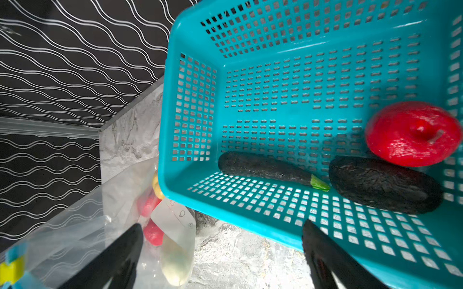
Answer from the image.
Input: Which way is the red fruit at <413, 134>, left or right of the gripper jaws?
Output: Going by the photo, right.
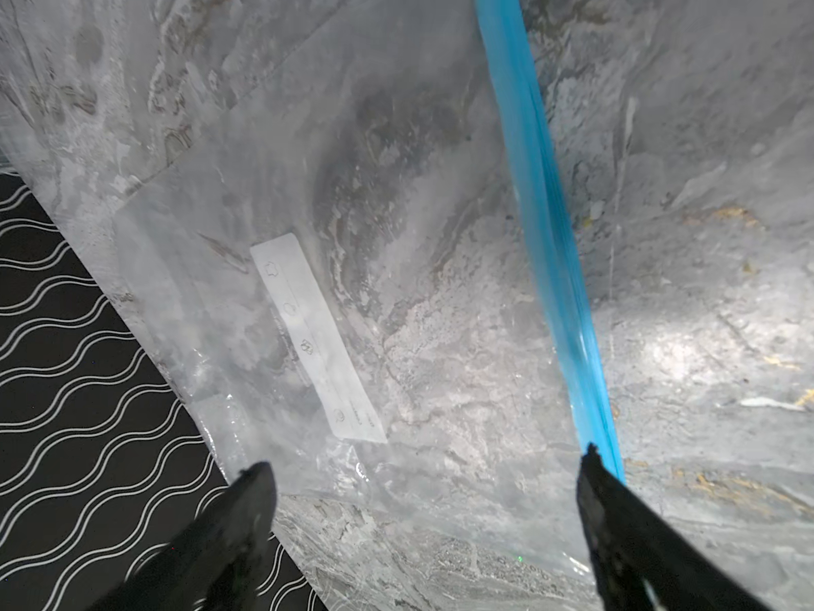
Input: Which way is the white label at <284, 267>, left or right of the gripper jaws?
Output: Going by the photo, left.
